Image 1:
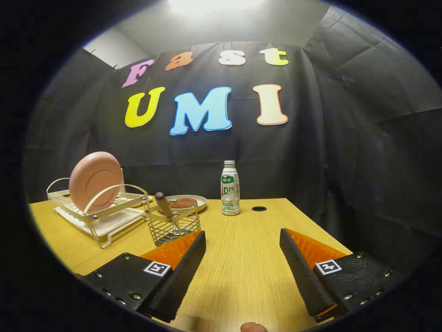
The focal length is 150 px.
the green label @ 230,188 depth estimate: 0.457 m
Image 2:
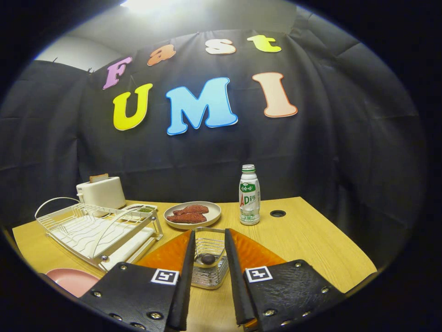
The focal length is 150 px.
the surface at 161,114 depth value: 0.689 m
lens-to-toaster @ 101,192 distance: 0.472 m
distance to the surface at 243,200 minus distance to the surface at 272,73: -0.201 m
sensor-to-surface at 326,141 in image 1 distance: 0.641 m
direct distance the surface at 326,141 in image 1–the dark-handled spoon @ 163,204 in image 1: 0.796 m
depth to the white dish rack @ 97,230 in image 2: 0.308 m
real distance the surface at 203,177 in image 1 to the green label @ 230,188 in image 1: 0.303 m
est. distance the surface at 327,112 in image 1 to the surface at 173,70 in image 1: 1.043 m
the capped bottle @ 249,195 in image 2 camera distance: 0.396 m
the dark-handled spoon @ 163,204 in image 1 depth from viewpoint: 0.187 m
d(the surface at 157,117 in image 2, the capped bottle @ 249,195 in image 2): 0.626 m
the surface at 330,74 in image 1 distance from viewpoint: 0.514 m
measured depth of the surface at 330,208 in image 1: 0.571 m
